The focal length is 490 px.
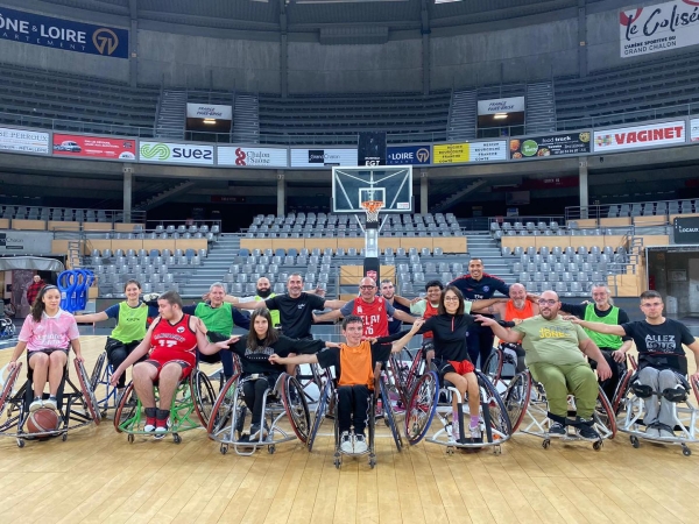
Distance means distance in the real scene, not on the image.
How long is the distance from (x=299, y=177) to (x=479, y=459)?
1720 centimetres

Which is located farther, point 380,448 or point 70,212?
point 70,212

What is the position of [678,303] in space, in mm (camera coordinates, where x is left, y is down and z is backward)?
(-11094, 1394, -16656)

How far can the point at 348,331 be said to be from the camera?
3.97 metres

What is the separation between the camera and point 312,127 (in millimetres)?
22219

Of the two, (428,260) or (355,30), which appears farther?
(355,30)

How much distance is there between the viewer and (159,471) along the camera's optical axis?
3.57 m

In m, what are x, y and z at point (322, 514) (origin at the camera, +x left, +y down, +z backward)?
(0.16, 1.45, -2.85)

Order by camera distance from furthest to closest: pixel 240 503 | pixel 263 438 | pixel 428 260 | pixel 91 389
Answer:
pixel 428 260, pixel 91 389, pixel 263 438, pixel 240 503

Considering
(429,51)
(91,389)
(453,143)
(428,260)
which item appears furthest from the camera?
(429,51)

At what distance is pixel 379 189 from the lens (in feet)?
42.8

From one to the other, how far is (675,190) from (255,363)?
21460 millimetres

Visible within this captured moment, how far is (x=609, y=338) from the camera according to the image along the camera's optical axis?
4.81m

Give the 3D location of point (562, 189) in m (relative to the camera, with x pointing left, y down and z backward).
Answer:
(-9.40, -3.22, -21.84)

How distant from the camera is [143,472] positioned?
3539 millimetres

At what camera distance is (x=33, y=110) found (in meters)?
18.8

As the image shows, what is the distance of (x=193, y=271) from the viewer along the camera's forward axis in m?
15.3

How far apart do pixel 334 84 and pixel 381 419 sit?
2094 centimetres

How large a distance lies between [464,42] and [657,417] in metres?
21.8

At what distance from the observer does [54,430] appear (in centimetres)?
421

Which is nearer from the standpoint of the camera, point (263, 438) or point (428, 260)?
point (263, 438)

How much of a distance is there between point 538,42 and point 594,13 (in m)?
2.40

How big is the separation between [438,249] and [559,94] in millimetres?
10264
